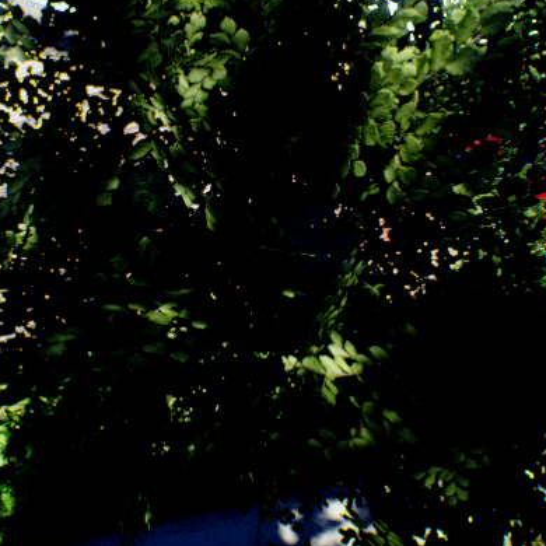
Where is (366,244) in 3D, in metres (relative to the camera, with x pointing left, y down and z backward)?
(-0.52, -0.19, -2.67)

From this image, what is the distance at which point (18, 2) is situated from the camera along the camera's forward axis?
1408 cm

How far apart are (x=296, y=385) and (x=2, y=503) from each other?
216 inches

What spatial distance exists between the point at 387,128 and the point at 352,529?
74.5 inches

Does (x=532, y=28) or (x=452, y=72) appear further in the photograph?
(x=532, y=28)

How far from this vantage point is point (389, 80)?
138 cm

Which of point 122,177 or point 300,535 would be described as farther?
point 300,535

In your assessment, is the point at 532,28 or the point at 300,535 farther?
the point at 300,535

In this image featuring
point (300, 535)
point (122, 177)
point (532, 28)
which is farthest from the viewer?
point (300, 535)

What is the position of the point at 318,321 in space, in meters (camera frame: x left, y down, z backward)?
(-0.16, 0.16, -1.73)

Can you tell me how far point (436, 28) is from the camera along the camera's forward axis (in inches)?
97.1

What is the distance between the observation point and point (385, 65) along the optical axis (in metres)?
1.38

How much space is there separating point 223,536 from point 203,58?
18.4ft

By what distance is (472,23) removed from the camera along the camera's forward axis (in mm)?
1114

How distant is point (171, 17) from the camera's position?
5.49 feet

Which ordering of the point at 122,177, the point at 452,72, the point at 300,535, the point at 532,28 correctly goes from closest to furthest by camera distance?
the point at 452,72, the point at 122,177, the point at 532,28, the point at 300,535

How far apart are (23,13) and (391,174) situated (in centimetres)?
187

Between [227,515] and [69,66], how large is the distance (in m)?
5.68

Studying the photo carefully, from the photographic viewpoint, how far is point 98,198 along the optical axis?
1266 mm

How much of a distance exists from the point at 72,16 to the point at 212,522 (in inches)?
228

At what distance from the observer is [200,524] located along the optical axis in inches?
230

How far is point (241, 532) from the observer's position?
18.2 feet

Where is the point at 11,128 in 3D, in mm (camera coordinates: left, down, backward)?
(1240, -692, -1927)
